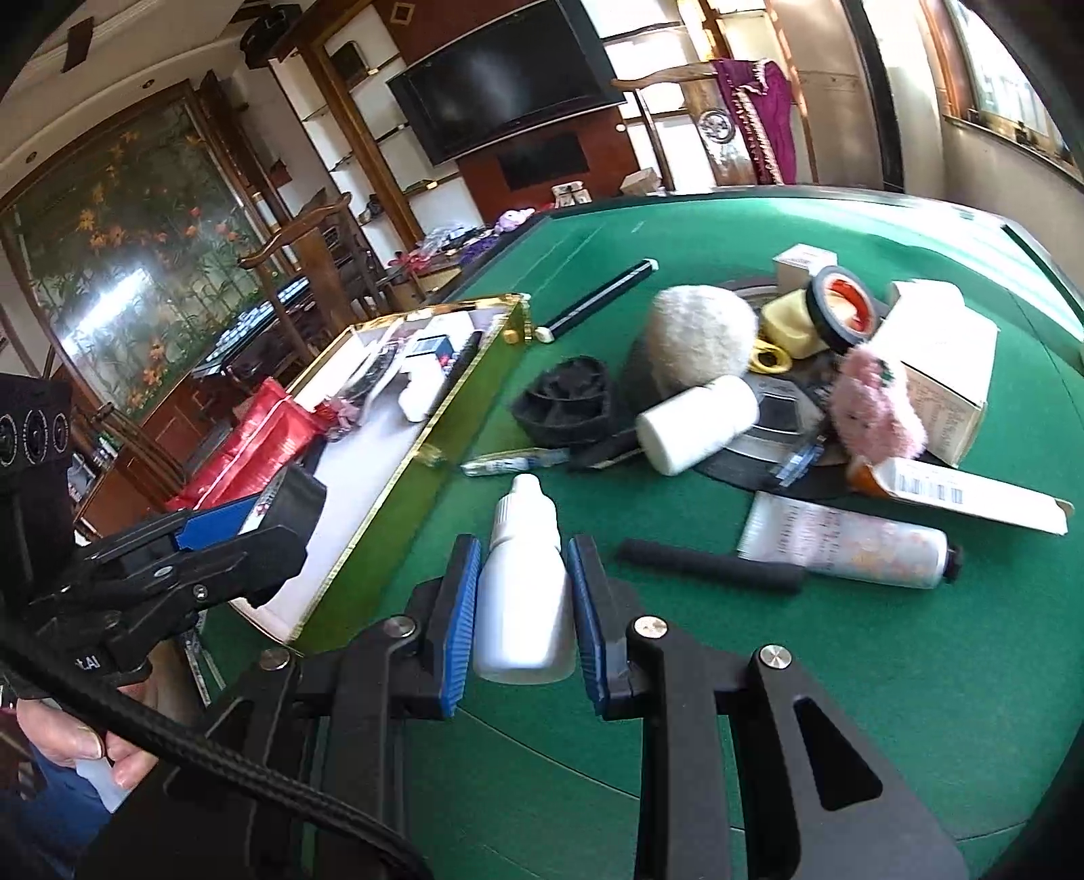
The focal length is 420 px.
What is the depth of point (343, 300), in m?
1.14
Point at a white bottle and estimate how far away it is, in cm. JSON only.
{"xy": [525, 640], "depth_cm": 8.8}
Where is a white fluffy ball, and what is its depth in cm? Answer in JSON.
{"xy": [702, 331], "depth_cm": 19.2}
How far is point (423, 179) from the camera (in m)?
2.25
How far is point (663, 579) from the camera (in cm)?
16.8
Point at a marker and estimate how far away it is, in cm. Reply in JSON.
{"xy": [596, 300], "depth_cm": 35.0}
